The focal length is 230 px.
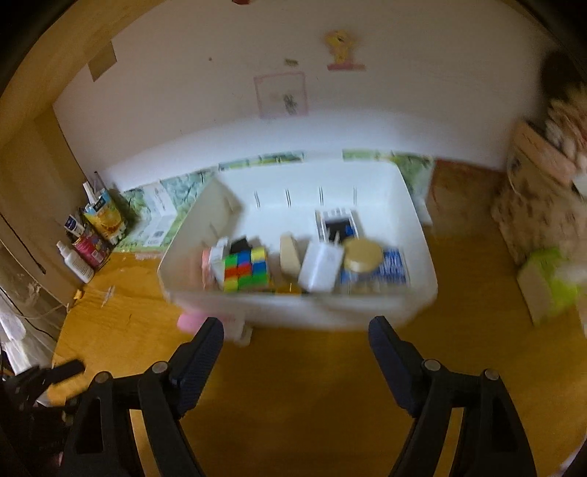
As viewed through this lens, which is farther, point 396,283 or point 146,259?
point 146,259

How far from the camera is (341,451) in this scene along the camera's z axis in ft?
0.552

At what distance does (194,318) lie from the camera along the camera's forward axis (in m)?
0.268

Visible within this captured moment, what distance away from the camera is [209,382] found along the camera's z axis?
0.768ft

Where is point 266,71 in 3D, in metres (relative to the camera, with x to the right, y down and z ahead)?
(-0.041, -0.256, 0.227)

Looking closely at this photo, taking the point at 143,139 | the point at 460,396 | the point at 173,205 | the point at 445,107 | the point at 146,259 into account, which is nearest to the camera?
the point at 460,396

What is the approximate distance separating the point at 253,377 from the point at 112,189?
1.792 feet

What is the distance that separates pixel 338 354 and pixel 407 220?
18.5cm

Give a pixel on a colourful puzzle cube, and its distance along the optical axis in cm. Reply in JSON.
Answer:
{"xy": [245, 269], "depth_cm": 26.1}

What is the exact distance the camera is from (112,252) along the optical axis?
43.2cm

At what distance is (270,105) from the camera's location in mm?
270

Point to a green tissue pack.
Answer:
(546, 290)

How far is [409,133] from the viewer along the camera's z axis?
0.270 metres

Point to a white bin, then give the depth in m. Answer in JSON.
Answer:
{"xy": [293, 312], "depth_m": 0.219}

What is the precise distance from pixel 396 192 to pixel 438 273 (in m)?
0.133

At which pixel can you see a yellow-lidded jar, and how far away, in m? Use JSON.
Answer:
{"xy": [363, 251], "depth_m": 0.258}

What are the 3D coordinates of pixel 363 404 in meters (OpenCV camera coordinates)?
(0.070, 0.154, 0.199)

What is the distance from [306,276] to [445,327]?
18.9cm

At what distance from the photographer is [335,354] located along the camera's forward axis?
23.9 centimetres

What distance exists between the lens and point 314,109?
0.270 metres

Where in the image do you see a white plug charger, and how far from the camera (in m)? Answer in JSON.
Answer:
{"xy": [321, 266], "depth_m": 0.242}

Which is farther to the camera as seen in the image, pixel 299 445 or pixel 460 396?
pixel 299 445
